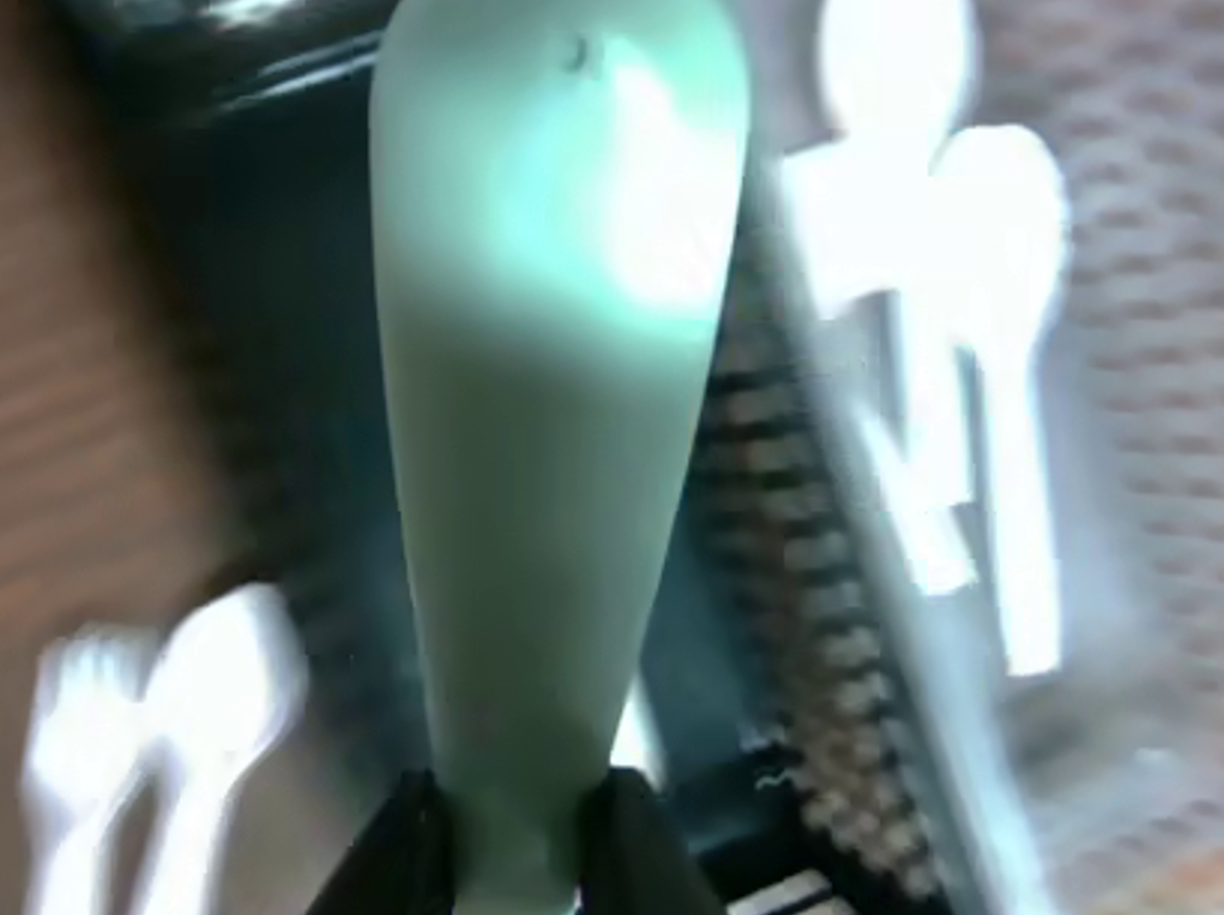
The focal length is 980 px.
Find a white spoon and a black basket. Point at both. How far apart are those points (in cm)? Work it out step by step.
White spoon: pixel (998, 177), depth ~ 29.6 cm
Black basket: pixel (806, 790), depth ~ 28.1 cm
Difference across the image ~ 19.4 cm
Depth difference = 29.6 - 28.1 = 1.5 cm
Straight-line distance = sqrt(difference across the image**2 + depth difference**2) = sqrt(19.4**2 + 1.5**2) = 19.5 cm
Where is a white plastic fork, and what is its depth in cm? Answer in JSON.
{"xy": [88, 728], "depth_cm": 27.2}
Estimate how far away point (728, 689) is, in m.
0.291
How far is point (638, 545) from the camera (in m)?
0.074
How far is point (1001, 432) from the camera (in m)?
0.307
